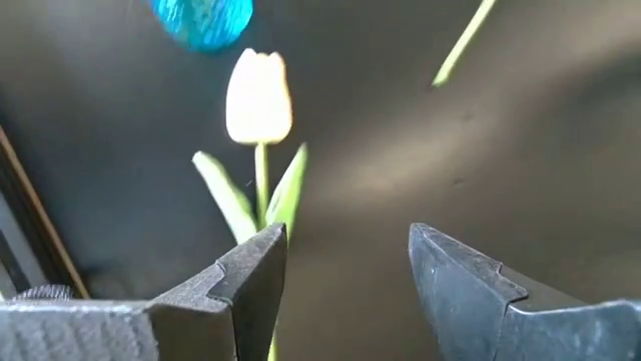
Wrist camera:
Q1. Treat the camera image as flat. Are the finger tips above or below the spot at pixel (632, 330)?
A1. Above.

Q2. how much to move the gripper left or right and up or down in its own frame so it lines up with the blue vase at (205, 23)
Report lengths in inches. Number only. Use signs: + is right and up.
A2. [-3, 3]

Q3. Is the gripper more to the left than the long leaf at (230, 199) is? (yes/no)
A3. No.

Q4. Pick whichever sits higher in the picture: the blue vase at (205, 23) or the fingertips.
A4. The blue vase at (205, 23).

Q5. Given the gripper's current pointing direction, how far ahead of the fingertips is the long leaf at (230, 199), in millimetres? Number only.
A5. 72

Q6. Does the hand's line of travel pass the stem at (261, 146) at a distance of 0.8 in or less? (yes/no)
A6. No.

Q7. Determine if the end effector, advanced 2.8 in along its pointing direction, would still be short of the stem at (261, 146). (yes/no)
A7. Yes.

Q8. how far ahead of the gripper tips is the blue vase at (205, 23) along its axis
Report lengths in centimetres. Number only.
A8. 10

